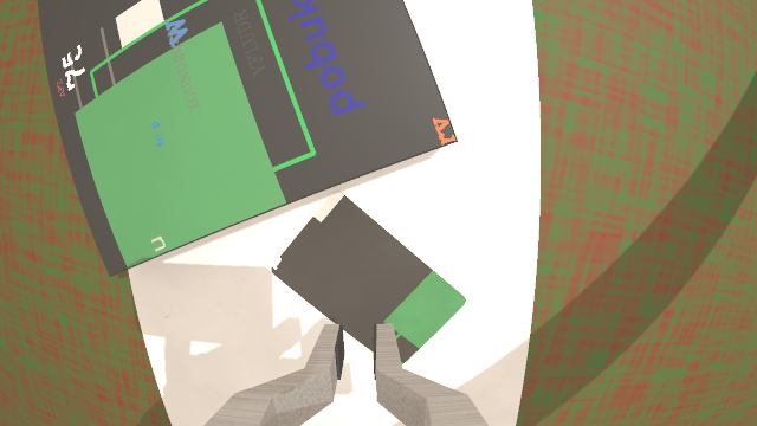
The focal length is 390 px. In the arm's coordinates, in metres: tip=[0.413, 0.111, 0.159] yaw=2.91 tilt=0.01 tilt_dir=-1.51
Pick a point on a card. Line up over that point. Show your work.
Card: at (366, 278)
Going straight down, the gripper lands at: (366, 281)
Error right in the image ≈ 0.000 m
Error up in the image ≈ 0.002 m
Image right, in the arm's axes = (cos(yaw), sin(yaw)) = (cos(2.91), sin(2.91)) = (-0.973, 0.230)
Image up, in the arm's axes = (-sin(yaw), cos(yaw)) = (-0.230, -0.973)
Move = error right × image right + error up × image up = 0.000 × (-0.973, 0.230) + 0.002 × (-0.230, -0.973) = (0.000, -0.002) m
New position = tip + move = (0.413, 0.111) + (0.000, -0.002) = (0.413, 0.109) m
Distance to move = √(0.000² + (-0.002)²) = 0.002 m
Already lined up (within 0.02 m)? 0.002 < 0.02, so yes
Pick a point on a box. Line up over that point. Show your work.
Box: at (228, 109)
Going straight down, the gripper lands at: (366, 281)
Error right in the image ≈ -0.054 m
Error up in the image ≈ 0.085 m
Image right, in the arm's axes = (cos(yaw), sin(yaw)) = (cos(2.91), sin(2.91)) = (-0.973, 0.230)
Image up, in the arm's axes = (-sin(yaw), cos(yaw)) = (-0.230, -0.973)
Move = error right × image right + error up × image up = -0.054 × (-0.973, 0.230) + 0.085 × (-0.230, -0.973) = (0.033, -0.095) m
New position = tip + move = (0.413, 0.111) + (0.033, -0.095) = (0.446, 0.016) m
Distance to move = √(0.033² + (-0.095)²) = 0.101 m
Already lined up (within 0.02 m)? 0.101 ≥ 0.02, so no
